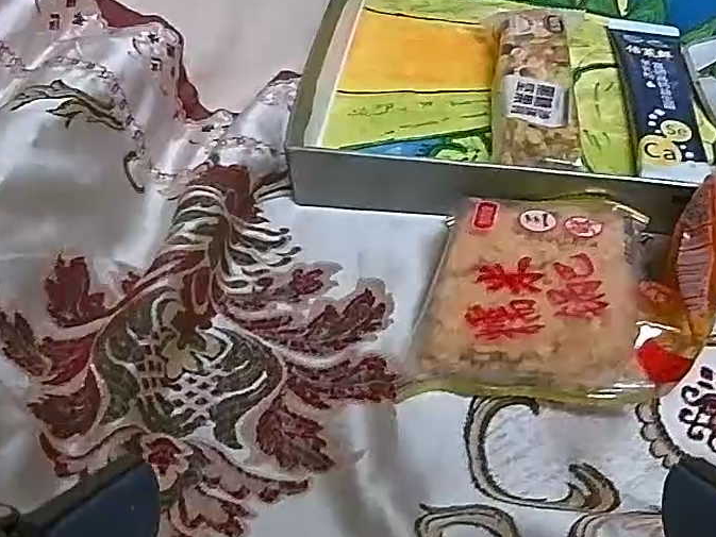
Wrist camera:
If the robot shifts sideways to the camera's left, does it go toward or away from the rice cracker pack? away from
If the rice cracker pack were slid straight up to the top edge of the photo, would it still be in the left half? no
